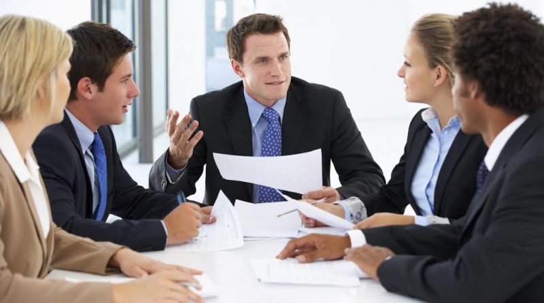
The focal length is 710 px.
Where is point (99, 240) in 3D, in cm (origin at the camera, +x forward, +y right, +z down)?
(199, -48, 25)

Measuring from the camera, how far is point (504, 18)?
1.53 metres

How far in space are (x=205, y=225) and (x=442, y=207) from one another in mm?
772

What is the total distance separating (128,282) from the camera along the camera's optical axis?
58.9 inches

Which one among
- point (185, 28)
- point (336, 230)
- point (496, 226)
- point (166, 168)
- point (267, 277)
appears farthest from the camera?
point (185, 28)

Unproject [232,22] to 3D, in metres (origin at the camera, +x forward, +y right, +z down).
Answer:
(13.45, -0.75, -2.43)

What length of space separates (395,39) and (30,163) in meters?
11.1

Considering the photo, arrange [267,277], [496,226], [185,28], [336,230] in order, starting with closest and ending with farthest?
[496,226] < [267,277] < [336,230] < [185,28]

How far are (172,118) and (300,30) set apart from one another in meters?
9.44

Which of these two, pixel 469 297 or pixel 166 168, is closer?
pixel 469 297

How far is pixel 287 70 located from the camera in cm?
304

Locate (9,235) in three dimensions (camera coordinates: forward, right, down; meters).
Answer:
(1.49, -0.55, 0.18)

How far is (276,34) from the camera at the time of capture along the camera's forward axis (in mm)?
3082

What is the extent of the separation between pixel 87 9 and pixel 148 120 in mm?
2152

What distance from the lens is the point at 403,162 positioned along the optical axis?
2639 mm

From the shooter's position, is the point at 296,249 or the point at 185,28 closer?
the point at 296,249

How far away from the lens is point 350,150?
3.03 metres

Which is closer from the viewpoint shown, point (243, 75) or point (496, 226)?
point (496, 226)

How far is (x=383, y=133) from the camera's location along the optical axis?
1041 centimetres

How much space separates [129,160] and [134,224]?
20.5 feet

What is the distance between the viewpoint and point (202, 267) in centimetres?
183

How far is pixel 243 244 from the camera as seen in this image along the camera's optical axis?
2064 mm

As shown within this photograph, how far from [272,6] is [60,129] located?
9.48m
